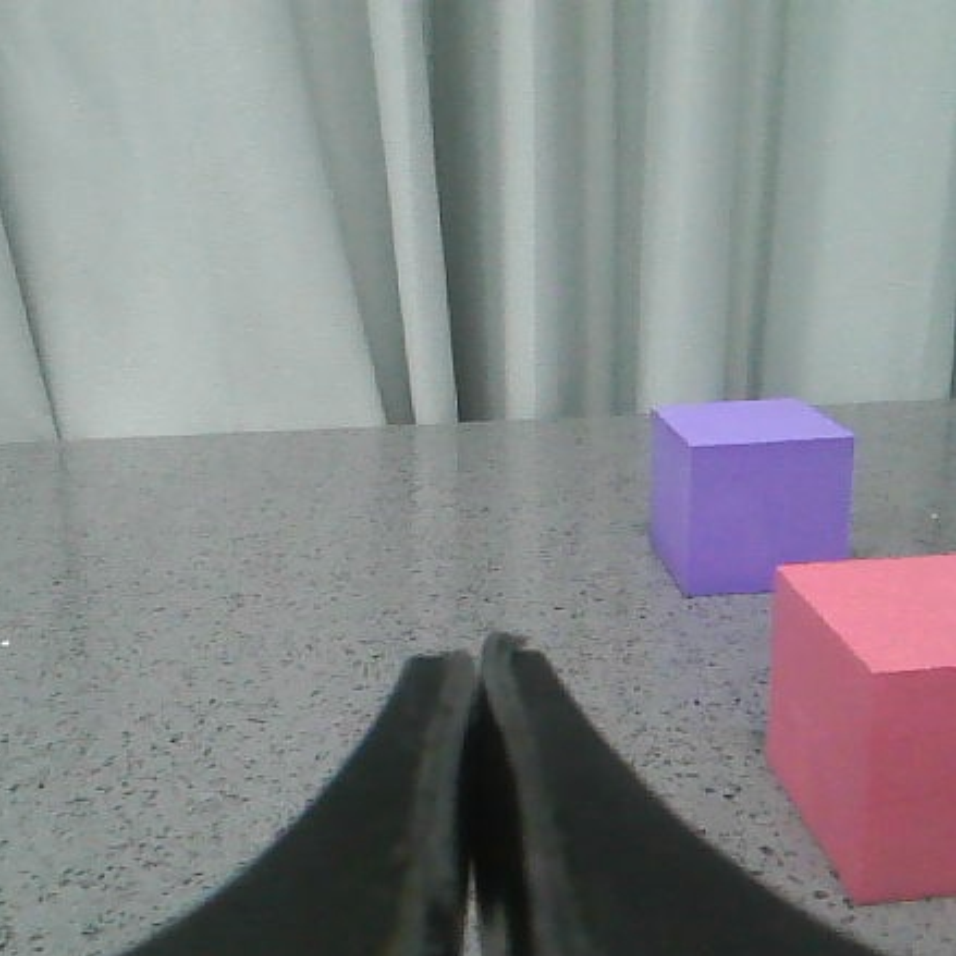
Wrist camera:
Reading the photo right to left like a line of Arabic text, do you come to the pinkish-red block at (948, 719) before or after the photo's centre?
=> before
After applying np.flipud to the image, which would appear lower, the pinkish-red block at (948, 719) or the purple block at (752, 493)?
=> the purple block
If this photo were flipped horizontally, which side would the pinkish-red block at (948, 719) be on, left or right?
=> left
